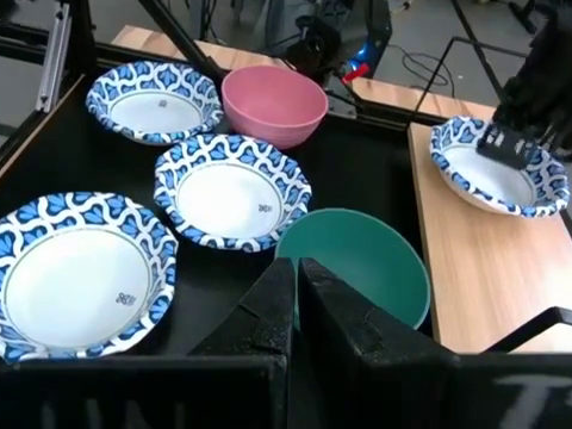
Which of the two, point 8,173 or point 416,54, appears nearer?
point 8,173

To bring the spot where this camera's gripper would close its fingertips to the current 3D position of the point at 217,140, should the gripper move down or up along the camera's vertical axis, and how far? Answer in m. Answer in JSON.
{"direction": "up", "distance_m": 0.116}

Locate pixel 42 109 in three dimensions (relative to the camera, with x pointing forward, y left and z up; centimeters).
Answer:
(53.7, 35.1, 15.2)

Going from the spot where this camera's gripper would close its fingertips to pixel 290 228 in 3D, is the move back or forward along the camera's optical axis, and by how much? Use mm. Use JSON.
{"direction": "forward", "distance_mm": 274}

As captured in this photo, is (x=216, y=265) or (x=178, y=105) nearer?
(x=216, y=265)

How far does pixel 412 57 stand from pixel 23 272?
299.7 centimetres

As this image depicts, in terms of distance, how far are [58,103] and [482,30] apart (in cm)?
387.2

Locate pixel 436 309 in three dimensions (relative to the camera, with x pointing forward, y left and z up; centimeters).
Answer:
(38.4, -14.7, -9.3)

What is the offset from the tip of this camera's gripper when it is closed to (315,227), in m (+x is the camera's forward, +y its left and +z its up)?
(0.302, -0.025, 0.006)

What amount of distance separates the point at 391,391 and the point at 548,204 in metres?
0.52

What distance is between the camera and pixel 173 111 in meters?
0.57

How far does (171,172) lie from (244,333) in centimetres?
42.3

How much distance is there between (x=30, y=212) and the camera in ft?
1.19

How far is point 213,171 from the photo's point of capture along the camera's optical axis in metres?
0.51

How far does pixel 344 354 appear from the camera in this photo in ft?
0.22

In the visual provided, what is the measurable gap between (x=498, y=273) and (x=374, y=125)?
0.32 m

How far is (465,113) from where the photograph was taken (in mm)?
760

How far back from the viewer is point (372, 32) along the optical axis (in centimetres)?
54.3

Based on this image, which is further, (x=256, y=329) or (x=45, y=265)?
(x=45, y=265)

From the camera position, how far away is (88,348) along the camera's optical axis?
294 millimetres

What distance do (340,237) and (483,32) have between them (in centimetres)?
380.4

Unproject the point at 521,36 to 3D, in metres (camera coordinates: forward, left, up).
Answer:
(3.553, -2.105, 1.598)

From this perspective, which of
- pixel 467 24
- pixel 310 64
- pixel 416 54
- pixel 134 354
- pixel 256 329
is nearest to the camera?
pixel 256 329

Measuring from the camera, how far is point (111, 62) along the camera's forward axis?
24.65 inches

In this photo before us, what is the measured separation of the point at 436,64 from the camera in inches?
110.96

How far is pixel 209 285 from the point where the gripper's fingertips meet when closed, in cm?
31.3

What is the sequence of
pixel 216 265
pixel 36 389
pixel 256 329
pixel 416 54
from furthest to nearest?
pixel 416 54, pixel 216 265, pixel 256 329, pixel 36 389
